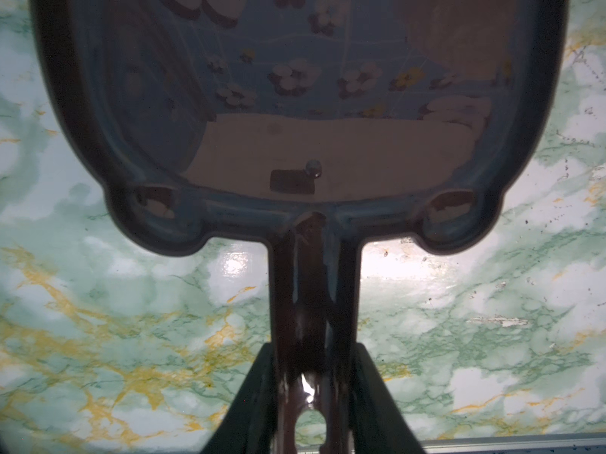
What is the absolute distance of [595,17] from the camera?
117mm

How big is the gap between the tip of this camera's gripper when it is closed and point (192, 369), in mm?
113

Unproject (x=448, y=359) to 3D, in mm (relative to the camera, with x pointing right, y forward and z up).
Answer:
(103, 182, -87)

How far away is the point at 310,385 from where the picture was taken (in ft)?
0.245

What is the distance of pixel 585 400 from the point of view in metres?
0.203

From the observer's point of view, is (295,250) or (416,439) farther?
(295,250)

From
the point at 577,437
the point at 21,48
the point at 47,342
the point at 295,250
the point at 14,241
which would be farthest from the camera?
the point at 577,437

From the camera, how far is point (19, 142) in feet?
0.410

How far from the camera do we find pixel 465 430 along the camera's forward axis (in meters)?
0.206

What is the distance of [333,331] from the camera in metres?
0.084

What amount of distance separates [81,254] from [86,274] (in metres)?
0.011

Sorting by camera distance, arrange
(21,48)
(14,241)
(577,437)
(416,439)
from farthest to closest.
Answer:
(577,437) → (14,241) → (21,48) → (416,439)

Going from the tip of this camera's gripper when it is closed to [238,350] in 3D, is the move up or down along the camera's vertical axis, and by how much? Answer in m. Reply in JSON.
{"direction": "down", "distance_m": 0.029}

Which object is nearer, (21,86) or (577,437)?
(21,86)

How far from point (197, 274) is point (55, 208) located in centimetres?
7.7

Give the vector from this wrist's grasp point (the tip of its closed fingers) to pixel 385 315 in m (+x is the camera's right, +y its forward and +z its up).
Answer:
(0.051, 0.070, -0.009)

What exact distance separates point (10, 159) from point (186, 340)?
125 mm

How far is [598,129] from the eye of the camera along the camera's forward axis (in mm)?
135

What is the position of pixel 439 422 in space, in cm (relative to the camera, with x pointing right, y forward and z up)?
(10.5, 20.1, -14.0)

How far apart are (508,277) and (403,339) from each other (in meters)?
0.077

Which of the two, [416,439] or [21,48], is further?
[21,48]

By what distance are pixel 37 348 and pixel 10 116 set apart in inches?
4.86

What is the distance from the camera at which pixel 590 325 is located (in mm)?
180

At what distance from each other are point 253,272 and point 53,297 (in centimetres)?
11.3

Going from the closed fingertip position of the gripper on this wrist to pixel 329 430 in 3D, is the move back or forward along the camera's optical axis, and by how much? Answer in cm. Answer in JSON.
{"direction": "back", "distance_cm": 3.7}

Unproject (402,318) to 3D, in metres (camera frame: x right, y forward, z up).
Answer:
(0.066, 0.169, -0.056)

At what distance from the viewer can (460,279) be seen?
6.38 inches
